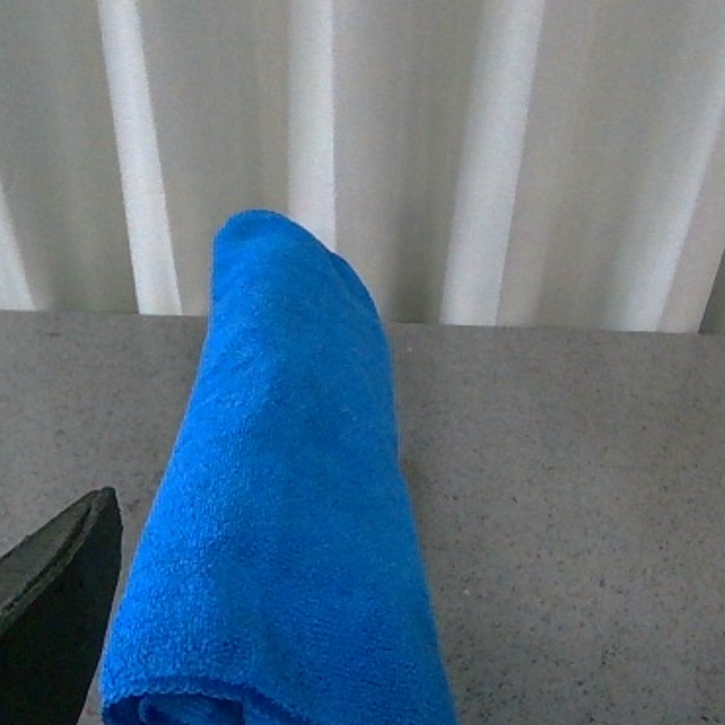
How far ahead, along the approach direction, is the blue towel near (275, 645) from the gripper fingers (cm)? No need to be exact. 8
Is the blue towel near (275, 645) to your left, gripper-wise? yes
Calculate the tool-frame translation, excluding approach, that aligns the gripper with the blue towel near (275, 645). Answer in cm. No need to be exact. 3 left, then 12 down
